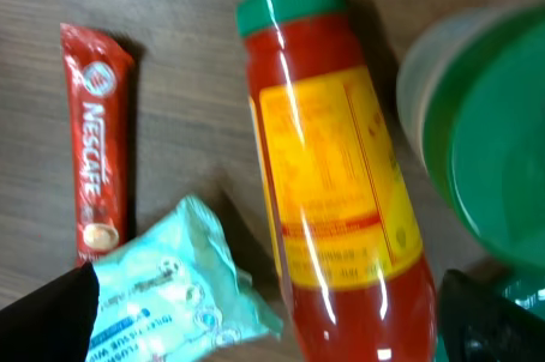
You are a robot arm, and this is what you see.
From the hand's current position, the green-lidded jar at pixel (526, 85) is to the right.
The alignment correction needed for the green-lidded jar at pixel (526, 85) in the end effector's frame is 0.056m to the right and 0.048m up.
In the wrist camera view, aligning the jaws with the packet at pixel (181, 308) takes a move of 0.040m to the left and 0.074m down.
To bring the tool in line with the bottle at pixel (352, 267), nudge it right.
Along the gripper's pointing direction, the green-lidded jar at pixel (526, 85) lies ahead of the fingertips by 0.010m.
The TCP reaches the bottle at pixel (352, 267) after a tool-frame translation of 0.029m to the right, 0.022m down and 0.031m forward.
